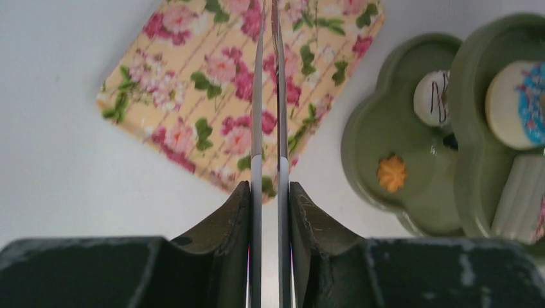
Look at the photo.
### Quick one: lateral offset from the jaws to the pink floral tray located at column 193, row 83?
Estimate: 3.4 inches left.

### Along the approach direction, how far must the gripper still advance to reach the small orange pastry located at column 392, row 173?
4.9 inches in the pointing direction.

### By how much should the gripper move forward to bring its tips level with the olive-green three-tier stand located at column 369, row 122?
6.7 inches ahead.

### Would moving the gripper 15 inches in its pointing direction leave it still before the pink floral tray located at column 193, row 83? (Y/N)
N

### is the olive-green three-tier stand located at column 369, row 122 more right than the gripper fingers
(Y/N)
Y

